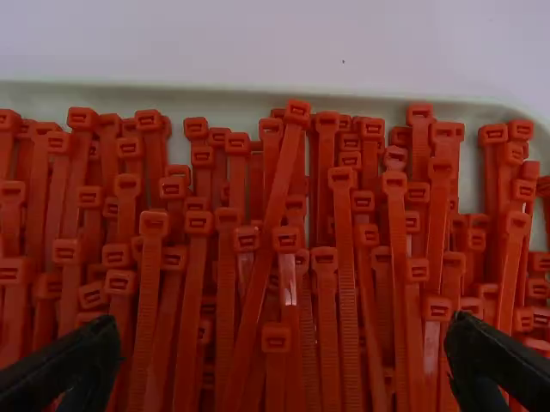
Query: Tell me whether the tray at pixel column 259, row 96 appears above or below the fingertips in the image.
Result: above
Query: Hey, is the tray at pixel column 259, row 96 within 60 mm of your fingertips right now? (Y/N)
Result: N
